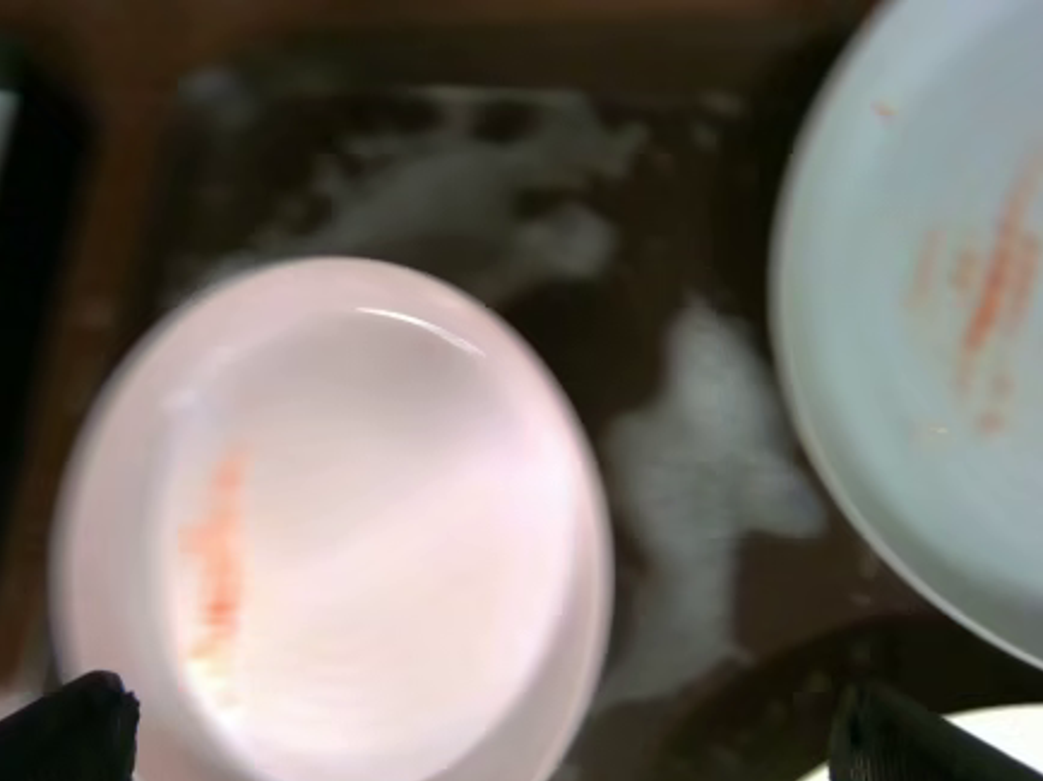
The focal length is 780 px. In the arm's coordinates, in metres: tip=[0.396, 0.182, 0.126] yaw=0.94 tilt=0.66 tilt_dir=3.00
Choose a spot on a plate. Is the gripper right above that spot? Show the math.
Plate: at (1017, 251)
Where the gripper would land: (639, 619)
Error right in the picture ≈ 0.094 m
Error up in the picture ≈ 0.091 m
Picture right, in the arm's axes = (cos(yaw), sin(yaw)) = (cos(0.94), sin(0.94)) = (0.590, 0.808)
Picture up, in the arm's axes = (-sin(yaw), cos(yaw)) = (-0.808, 0.590)
Move = error right × picture right + error up × picture up = 0.094 × (0.590, 0.808) + 0.091 × (-0.808, 0.590) = (-0.018, 0.130) m
Target = tip + move = (0.396, 0.182) + (-0.018, 0.130) = (0.378, 0.312) m
Length of the move = √((-0.018)² + 0.130²) = 0.131 m
Lined up (within 0.02 m)? 0.131 ≥ 0.02, so no
